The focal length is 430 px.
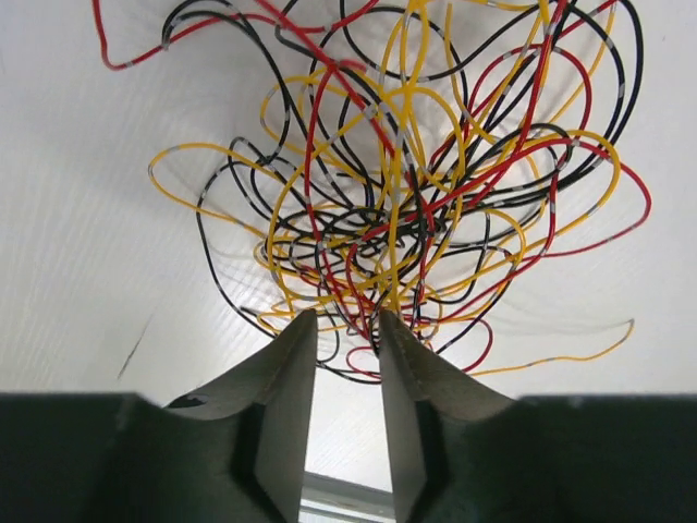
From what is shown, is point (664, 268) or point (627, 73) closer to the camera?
point (627, 73)

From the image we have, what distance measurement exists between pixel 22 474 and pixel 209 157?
152mm

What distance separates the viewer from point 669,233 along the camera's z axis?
0.681 ft

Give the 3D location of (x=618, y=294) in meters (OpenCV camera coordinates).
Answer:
(0.146, 0.014, 0.231)

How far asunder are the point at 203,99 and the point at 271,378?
0.113m

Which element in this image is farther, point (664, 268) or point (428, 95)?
point (664, 268)

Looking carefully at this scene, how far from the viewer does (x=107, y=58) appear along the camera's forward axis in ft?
0.469

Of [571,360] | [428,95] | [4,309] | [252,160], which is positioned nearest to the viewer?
[428,95]

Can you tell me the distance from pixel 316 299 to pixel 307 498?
224 mm

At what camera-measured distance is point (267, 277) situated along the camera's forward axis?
0.675 ft

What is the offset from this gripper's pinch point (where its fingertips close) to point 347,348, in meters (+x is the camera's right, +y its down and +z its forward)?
(0.000, 0.028, 0.091)

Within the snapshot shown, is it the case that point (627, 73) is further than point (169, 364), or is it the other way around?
point (169, 364)

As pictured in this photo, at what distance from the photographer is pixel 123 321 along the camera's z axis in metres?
0.217

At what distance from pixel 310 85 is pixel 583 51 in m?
0.099

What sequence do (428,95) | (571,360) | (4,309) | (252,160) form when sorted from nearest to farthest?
(428,95), (252,160), (4,309), (571,360)

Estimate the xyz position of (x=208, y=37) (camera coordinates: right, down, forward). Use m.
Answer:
(-0.048, -0.077, 0.141)

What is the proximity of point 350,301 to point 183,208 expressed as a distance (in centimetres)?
8.6

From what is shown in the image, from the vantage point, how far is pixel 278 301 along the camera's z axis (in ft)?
0.706

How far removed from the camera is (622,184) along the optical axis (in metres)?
0.189

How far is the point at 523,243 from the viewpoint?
19.0 cm

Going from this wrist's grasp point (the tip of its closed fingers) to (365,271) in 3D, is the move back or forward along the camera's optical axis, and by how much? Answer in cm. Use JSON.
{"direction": "forward", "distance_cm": 4.8}

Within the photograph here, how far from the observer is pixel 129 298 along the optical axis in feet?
0.680

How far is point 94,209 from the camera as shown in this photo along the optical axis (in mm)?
177

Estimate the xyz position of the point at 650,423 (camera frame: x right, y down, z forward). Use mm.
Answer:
(22, 11, 31)

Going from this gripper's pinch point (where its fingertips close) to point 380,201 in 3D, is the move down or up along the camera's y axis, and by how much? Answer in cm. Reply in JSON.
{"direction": "up", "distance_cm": 4.5}

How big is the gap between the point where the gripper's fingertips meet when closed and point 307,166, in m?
0.056

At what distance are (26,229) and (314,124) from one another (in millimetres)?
134
